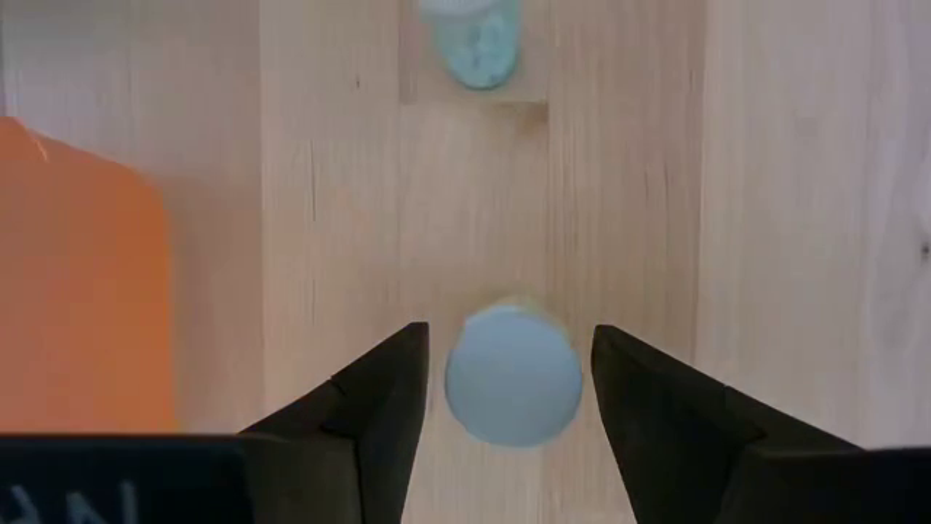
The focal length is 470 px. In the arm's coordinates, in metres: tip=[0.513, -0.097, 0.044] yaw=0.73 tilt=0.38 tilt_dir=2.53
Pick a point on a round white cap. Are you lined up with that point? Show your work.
Round white cap: at (512, 373)
Spot straight below the gripper: (513, 348)
Gap right in the picture ~ 0.000 m
Gap up in the picture ~ -0.001 m
Picture right, in the arm's axes = (cos(yaw), sin(yaw)) = (cos(0.73), sin(0.73)) = (0.745, 0.667)
Picture up, in the arm's axes = (-sin(yaw), cos(yaw)) = (-0.667, 0.745)
Move = gap right * picture right + gap up * picture up = 0.000 * (0.745, 0.667) + (-0.001) * (-0.667, 0.745) = (0.001, -0.001) m
Target = tip + move = (0.513, -0.097) + (0.001, -0.001) = (0.514, -0.098) m
Distance to move = sqrt(0.001**2 + (-0.001)**2) = 0.001 m
Lined up (within 0.02 m)? 0.001 < 0.02, so yes
